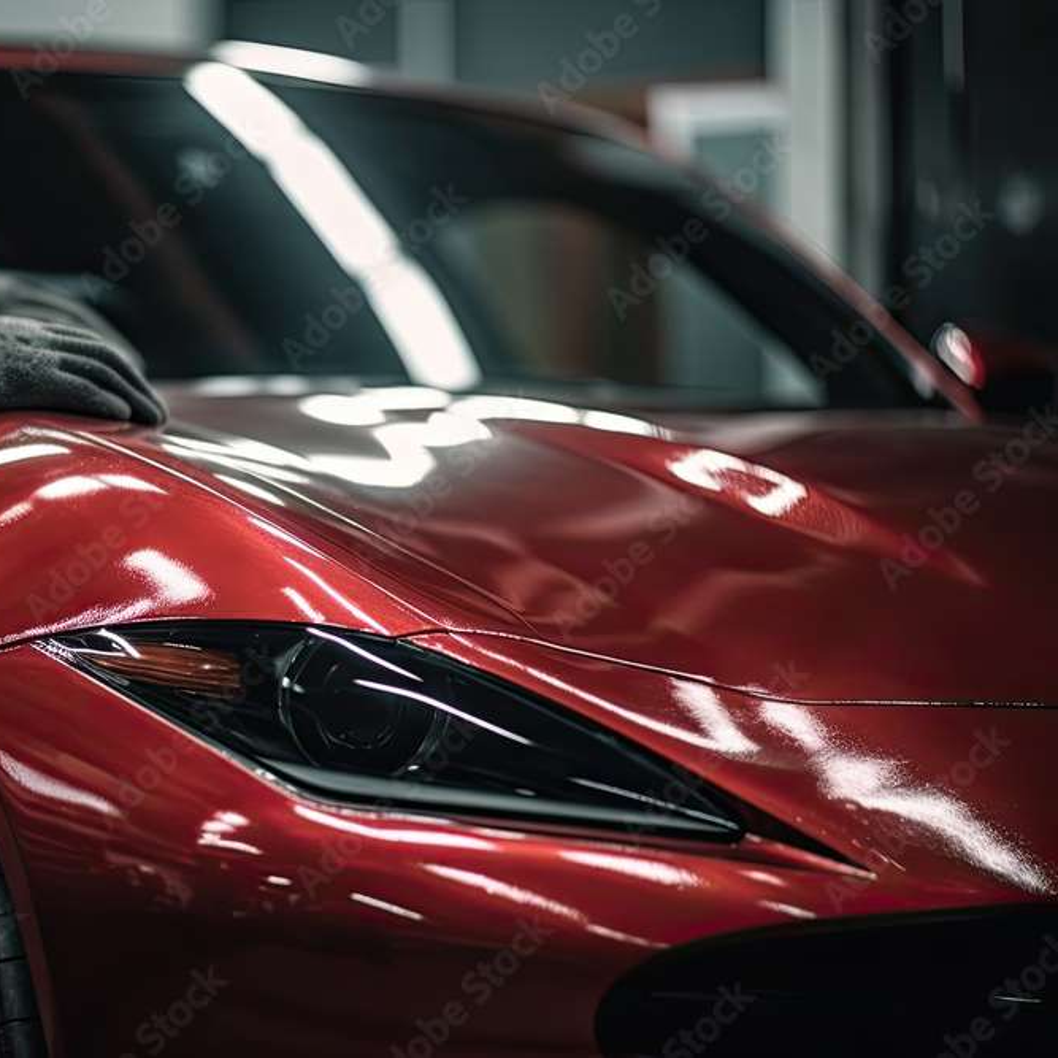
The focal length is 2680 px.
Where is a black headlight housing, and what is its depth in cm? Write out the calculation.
Pixel: (395, 728)
Edge pixels: (43, 643), (743, 824)
Apparent span = √((743 - 43)² + (824 - 643)²) = 723 px
Physical span ≈ 52.4 cm
Distance from the camera = focal length · physical span / apparent span = 2680 · 52.4 / 723 = 194.2 cm
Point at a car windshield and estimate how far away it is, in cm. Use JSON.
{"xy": [337, 235], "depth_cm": 277.3}
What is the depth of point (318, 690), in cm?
196.1
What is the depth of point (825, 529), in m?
2.173
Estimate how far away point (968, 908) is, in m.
1.868
